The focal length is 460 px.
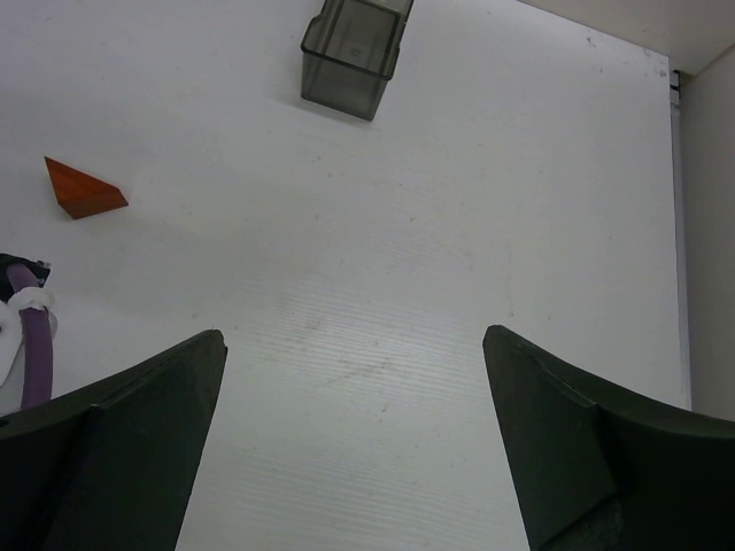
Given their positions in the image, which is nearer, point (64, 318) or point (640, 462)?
point (640, 462)

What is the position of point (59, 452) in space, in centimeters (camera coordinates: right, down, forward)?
(-4.9, 2.7, 7.0)

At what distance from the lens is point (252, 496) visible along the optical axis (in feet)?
1.053

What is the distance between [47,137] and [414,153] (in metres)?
0.314

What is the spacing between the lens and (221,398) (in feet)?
1.102

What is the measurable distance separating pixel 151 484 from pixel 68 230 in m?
0.322

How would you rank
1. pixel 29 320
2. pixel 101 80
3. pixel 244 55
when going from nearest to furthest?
pixel 29 320 → pixel 101 80 → pixel 244 55

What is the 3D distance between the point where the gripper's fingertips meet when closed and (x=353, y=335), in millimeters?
224

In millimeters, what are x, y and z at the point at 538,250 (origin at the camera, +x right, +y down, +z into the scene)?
(161, -27, 434)

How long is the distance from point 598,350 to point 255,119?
380 mm

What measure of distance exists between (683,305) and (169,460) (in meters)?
0.520

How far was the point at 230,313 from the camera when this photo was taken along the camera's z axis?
1.167 feet

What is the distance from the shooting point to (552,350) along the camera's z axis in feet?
1.331

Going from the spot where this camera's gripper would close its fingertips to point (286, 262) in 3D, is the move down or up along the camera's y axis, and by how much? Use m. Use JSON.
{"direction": "up", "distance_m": 0.033}

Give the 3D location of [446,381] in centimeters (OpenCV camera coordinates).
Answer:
(6.3, 8.5, 37.6)

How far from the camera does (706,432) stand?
0.061m

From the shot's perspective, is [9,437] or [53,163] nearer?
[9,437]

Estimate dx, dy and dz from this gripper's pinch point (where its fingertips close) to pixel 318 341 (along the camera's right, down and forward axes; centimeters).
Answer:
(-3.6, 3.1, 21.5)

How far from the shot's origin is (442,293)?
0.400m

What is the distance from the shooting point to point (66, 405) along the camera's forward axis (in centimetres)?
8.5

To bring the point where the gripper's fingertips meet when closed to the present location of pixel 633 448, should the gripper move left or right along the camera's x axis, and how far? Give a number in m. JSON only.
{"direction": "right", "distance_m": 0.043}

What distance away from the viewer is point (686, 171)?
1.722 feet

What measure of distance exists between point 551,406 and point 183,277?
1.057 feet

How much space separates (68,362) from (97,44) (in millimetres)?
283

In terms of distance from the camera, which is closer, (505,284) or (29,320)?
(29,320)

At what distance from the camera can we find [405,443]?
35.5 centimetres

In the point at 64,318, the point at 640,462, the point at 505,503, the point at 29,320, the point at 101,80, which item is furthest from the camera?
the point at 101,80
